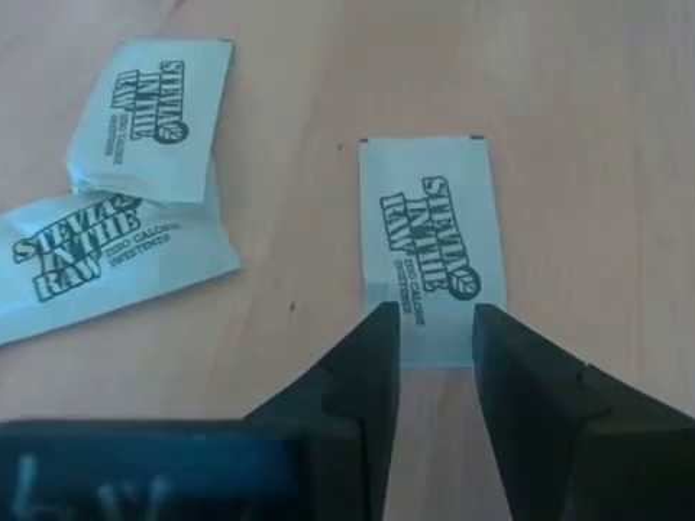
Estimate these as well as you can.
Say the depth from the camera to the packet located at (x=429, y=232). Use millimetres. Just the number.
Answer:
119
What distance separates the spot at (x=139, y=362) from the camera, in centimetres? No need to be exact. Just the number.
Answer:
11
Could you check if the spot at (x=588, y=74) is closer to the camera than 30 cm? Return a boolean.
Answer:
true
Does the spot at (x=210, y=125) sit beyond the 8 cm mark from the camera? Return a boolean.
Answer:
true
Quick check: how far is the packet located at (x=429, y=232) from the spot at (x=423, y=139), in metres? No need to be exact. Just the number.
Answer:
0.03
